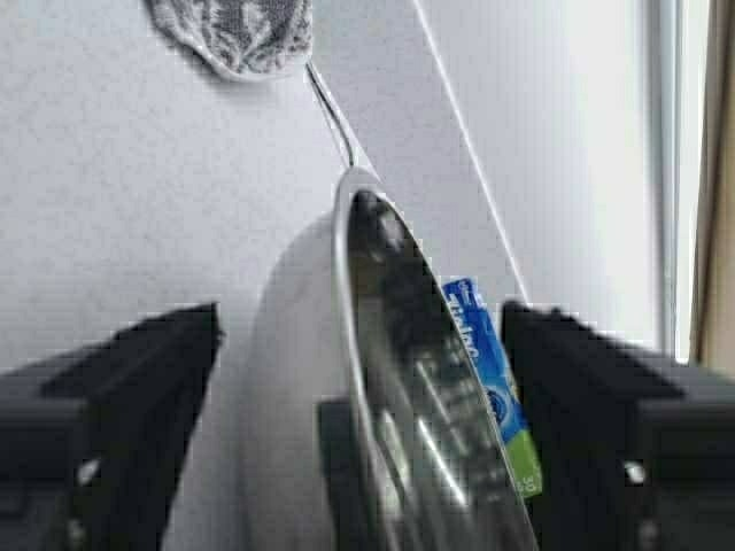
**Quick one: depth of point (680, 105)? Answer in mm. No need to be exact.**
~719mm.

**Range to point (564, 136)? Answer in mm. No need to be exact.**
~730mm.

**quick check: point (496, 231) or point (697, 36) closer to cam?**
Point (697, 36).

